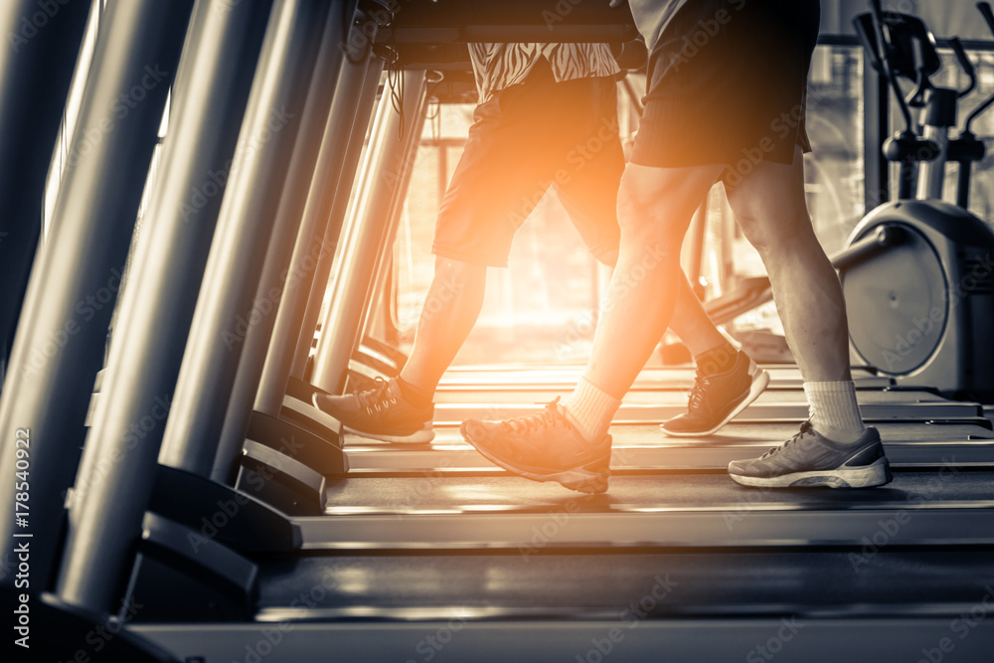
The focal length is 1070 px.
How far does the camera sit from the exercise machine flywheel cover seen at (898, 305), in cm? 340.7cm
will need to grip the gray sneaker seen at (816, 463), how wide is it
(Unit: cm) 11.3cm
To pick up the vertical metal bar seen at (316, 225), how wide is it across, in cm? 7.5cm
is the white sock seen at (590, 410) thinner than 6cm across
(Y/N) N
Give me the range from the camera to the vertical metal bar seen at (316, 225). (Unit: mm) 2254mm
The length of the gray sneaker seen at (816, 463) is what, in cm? 27.7cm
